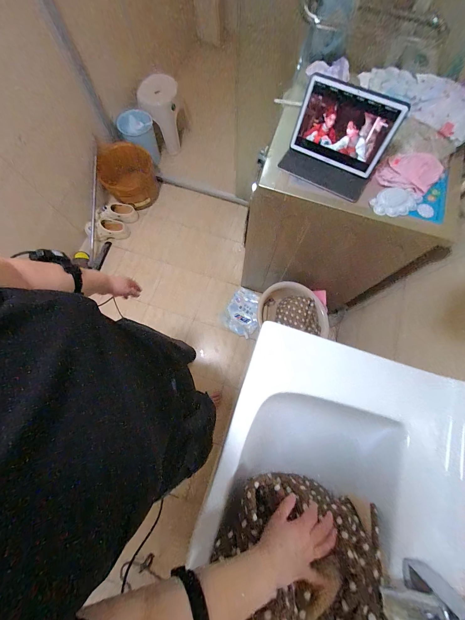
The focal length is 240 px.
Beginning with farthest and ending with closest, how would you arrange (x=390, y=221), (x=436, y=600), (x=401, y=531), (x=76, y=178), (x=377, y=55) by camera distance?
(x=76, y=178) > (x=377, y=55) > (x=390, y=221) > (x=401, y=531) > (x=436, y=600)

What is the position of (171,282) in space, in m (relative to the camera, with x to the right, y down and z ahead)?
(-0.419, -0.187, 1.605)

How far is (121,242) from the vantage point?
165.1 cm

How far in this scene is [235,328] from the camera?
1449 mm

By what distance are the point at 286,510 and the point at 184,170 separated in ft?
6.452

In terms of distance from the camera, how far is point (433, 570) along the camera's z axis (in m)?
0.452

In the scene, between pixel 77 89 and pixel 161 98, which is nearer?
pixel 77 89

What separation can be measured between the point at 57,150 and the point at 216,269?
108.1 centimetres

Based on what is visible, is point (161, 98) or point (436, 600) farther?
point (161, 98)

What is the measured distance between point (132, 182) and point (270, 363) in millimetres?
1621

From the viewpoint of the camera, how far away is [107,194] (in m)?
1.585

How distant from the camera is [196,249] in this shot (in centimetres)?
166.9

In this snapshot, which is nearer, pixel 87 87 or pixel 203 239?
pixel 87 87

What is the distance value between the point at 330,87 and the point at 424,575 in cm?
111.0

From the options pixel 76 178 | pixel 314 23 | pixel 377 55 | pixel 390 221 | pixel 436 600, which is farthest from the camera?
pixel 76 178

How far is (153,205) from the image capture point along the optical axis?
67.20 inches

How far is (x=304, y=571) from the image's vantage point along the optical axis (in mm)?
405

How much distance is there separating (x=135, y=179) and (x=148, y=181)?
9.2cm

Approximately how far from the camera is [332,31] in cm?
79.9

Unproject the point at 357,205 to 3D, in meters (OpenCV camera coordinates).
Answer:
(0.372, -0.308, 0.697)

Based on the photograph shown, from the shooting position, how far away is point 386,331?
39.57 inches

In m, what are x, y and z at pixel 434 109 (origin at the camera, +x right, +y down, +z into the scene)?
(0.599, -0.596, 0.699)

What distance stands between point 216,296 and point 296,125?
985 mm
